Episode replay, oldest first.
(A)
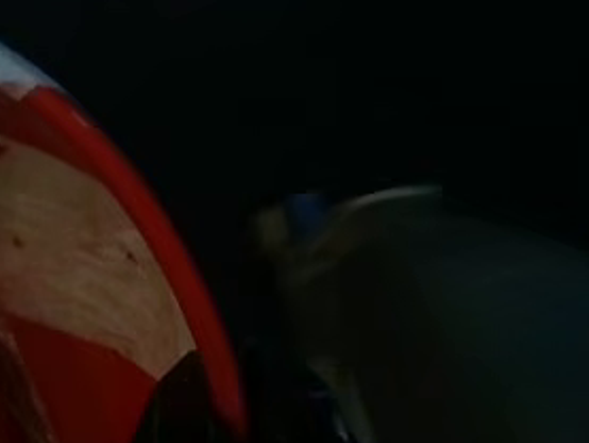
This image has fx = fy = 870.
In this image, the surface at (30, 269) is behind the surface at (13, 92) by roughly 4.7 cm.
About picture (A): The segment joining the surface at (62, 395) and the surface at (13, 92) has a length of 6.5 cm.
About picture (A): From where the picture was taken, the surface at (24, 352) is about 13.5 cm away.
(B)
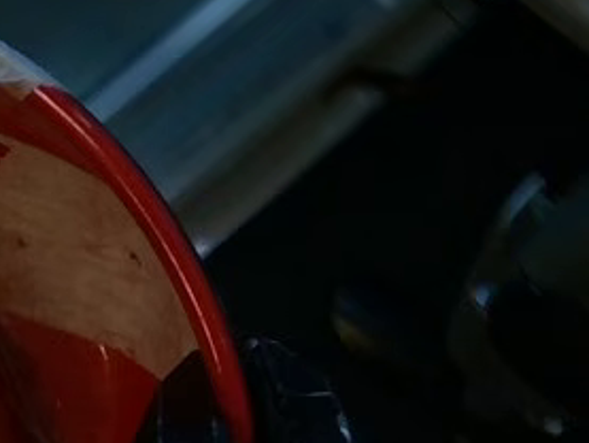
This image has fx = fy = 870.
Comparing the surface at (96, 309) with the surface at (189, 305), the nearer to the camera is the surface at (189, 305).
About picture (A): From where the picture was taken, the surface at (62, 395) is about 13.4 cm away.
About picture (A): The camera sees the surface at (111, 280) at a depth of 12.3 cm.
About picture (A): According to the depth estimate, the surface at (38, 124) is 9.4 cm from the camera.
